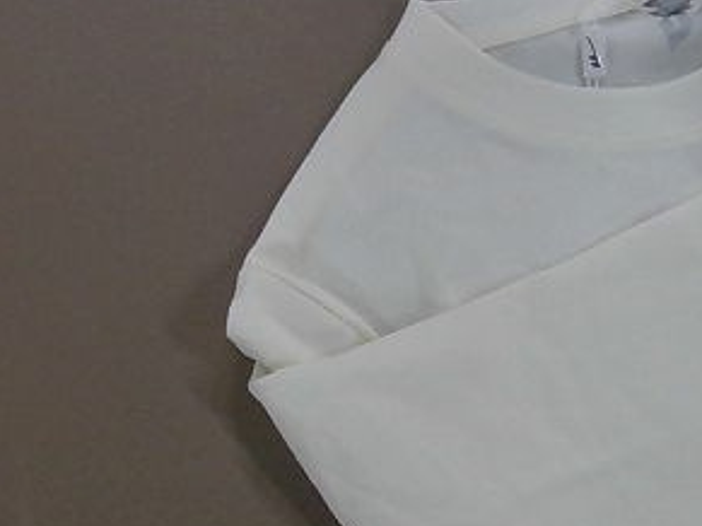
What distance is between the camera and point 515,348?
14.47 inches

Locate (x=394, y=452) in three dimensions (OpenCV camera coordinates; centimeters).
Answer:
(1.3, 5.8, 34.8)

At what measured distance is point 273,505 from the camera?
1.148 ft

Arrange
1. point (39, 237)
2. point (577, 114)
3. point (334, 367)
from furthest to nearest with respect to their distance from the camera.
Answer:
1. point (577, 114)
2. point (39, 237)
3. point (334, 367)

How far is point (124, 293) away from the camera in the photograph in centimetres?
37.2

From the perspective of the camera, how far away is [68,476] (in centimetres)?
34.9

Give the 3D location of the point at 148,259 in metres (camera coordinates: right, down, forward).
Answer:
(-0.068, -0.001, 0.376)

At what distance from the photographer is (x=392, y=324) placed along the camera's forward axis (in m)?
0.371

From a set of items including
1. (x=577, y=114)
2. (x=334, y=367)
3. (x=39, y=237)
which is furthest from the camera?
(x=577, y=114)

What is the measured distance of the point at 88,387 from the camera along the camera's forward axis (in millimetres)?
360

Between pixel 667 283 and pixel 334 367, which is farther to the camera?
pixel 667 283

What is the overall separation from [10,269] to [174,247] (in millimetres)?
54

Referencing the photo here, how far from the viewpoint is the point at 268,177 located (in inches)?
15.35

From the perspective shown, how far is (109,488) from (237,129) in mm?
131

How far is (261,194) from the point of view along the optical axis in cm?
38.8

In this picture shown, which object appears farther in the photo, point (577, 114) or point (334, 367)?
point (577, 114)

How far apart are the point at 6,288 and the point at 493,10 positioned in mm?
201

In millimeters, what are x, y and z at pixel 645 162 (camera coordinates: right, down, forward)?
(104, -35, 397)

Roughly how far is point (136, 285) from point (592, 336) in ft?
0.497

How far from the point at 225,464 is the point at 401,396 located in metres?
0.059

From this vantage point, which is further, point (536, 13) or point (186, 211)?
point (536, 13)

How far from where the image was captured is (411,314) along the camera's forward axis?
37.3cm
